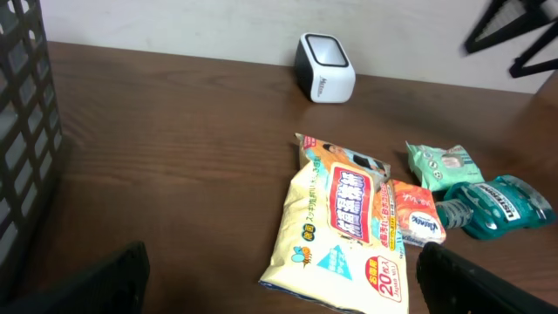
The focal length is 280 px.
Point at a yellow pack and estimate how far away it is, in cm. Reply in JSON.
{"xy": [337, 266], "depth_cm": 23.3}
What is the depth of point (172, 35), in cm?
52.2
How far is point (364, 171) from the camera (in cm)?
32.3
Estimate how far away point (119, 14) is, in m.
0.482
